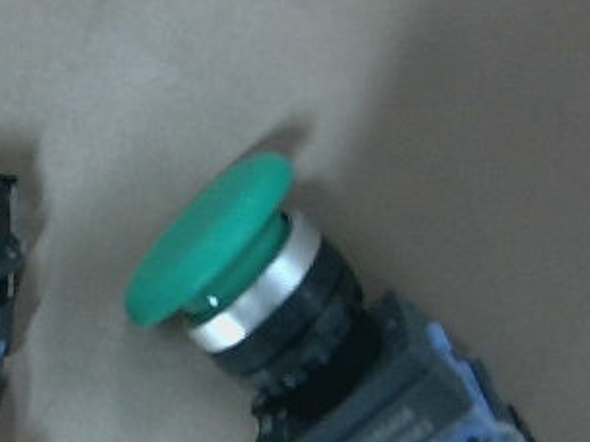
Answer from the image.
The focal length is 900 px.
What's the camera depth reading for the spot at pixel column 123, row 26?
6.6 inches.
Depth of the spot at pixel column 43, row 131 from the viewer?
6.8 inches.
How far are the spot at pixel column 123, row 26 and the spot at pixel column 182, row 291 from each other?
2.2 inches.
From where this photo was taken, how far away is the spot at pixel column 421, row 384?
6.0 inches.
